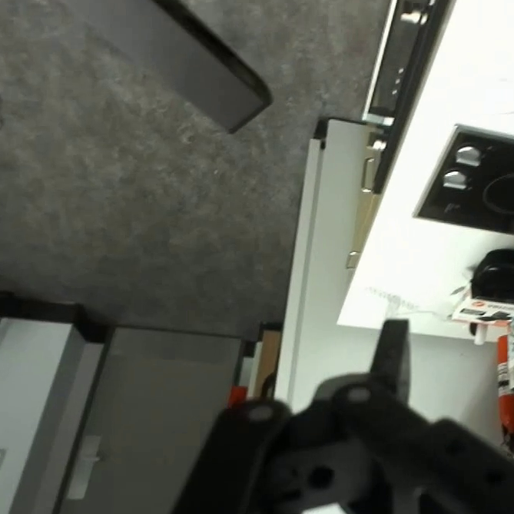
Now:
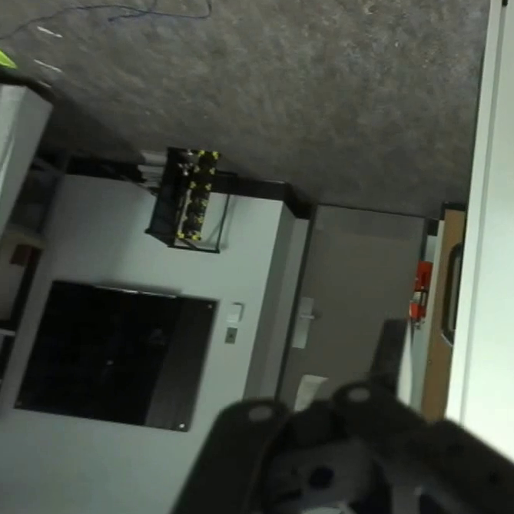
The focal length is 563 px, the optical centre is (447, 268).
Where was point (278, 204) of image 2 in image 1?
[65, 328]
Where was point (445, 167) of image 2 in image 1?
[264, 289]
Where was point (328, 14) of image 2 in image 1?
[141, 140]
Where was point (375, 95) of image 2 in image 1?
[190, 218]
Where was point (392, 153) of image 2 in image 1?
[207, 274]
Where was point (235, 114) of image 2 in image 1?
[19, 229]
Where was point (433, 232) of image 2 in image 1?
[250, 354]
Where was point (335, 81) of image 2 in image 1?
[145, 202]
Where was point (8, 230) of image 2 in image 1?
out of view
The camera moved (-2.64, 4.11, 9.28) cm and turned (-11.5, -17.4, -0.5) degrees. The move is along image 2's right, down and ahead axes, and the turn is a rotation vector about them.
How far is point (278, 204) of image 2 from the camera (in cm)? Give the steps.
Match in image 1: (65, 328)
Lens distortion: small
Corrected for the turn = (65, 328) rotated by (11.5, 17.4, 0.5) degrees = (278, 211)
Disparity in y = 211 - 204 = 7 px, too small to triangulate
Estimated depth ≈ 457.7 cm
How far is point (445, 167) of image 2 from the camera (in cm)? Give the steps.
Match in image 1: (264, 289)
Lens distortion: small
Corrected for the turn = (264, 289) rotated by (11.5, 17.4, 0.5) degrees = (441, 175)
Disparity in y = 175 - 167 = 8 px, too small to triangulate
Estimated depth ≈ 394.5 cm
